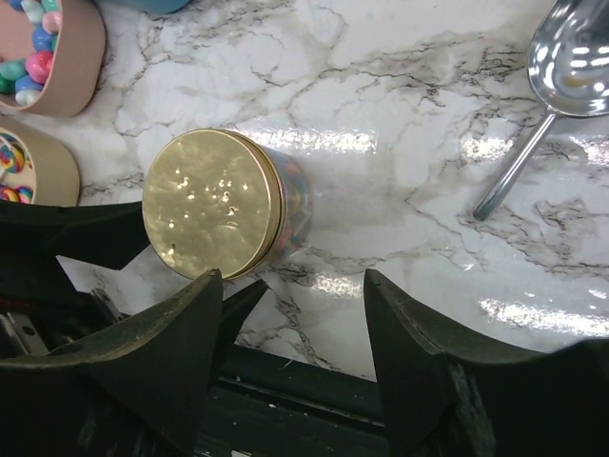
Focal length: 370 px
1. From where this photo was taken, how far away is point (77, 205)? Round it.
roughly 32 centimetres
2. From where this photo was taken, how far away is point (293, 313)? Round it.
roughly 26 centimetres
3. From where this photo was taken, how far away is point (302, 399)? Round it.
roughly 27 centimetres
4. From where this photo was taken, how far away is point (282, 374)? Round it.
roughly 27 centimetres
5. From where this photo was taken, how far away is point (366, 439)? Round it.
roughly 25 centimetres
6. From where this photo was taken, how far away is point (312, 407)? Round it.
roughly 26 centimetres
7. Distance, point (366, 439) to point (282, 374)? Round it.
roughly 7 centimetres
